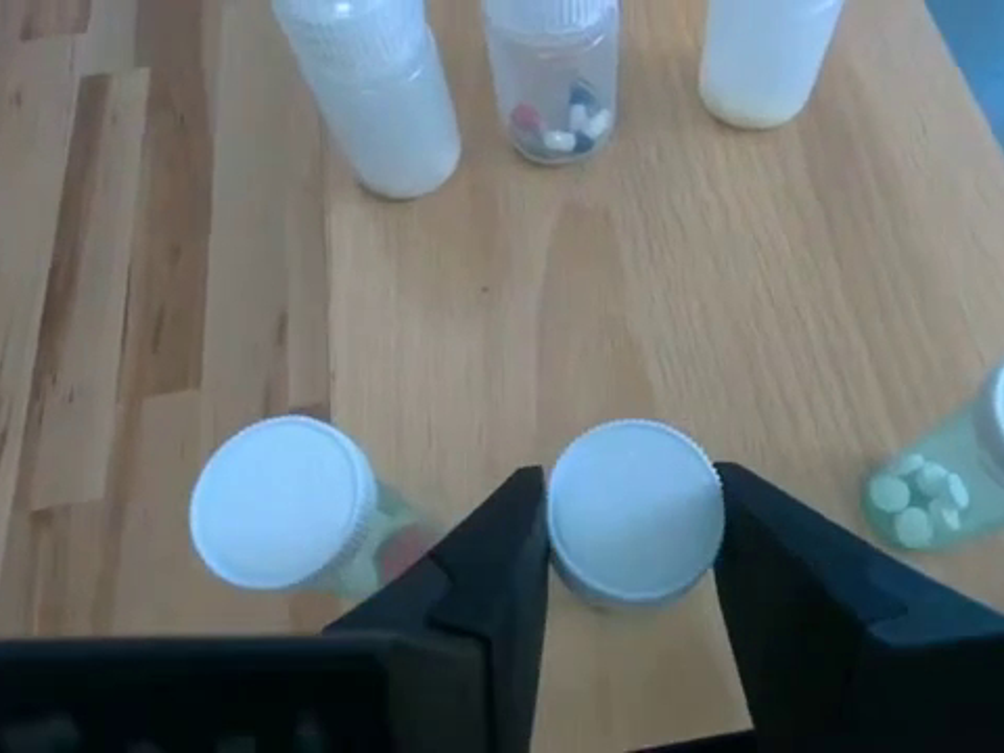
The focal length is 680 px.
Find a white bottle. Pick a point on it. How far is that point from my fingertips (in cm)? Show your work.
Where the fingertips would meet: pixel (636, 492), depth ≈ 10.9 cm
White bottle: pixel (362, 42), depth ≈ 14.7 cm
Ahead = object depth - fingertip depth = 14.7 - 10.9 = 3.8 cm
Right of the fingertips ≈ -5.6 cm
Down from the fingertips ≈ -9.2 cm
Straight-line distance = sqrt(ahead^2 + right^2 + down^2) = sqrt(3.8^2 + (-5.6)^2 + (-9.2)^2) = 11.4 cm
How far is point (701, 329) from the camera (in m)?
0.18
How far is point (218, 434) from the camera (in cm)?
32.8
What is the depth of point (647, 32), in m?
0.22
